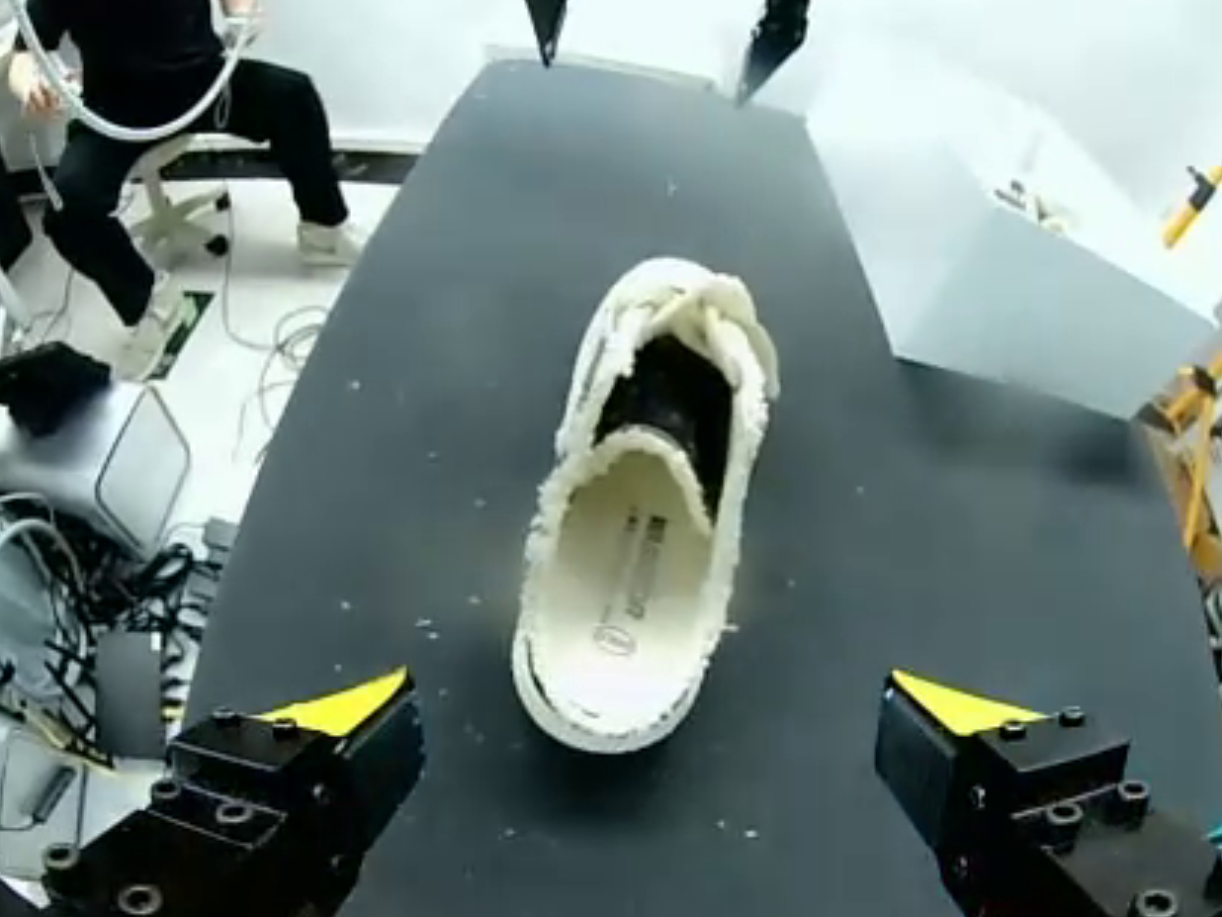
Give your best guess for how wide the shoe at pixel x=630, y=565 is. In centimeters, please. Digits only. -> 7.1
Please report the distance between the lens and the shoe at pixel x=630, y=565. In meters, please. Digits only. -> 0.257
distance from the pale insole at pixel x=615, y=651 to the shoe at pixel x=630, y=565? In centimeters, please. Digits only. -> 3.9
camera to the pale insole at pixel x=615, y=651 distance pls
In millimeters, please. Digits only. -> 233
